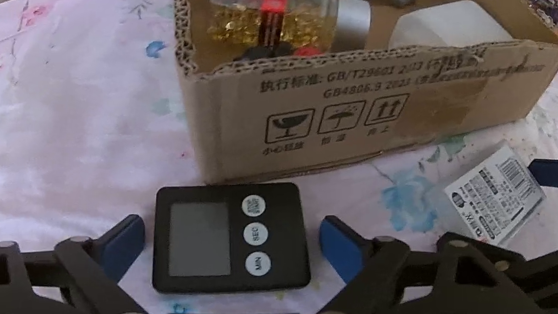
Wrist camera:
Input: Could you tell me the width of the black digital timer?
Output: Around 0.067 m
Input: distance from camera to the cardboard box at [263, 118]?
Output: Around 0.130 m
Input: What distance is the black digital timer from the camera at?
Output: Around 0.145 m
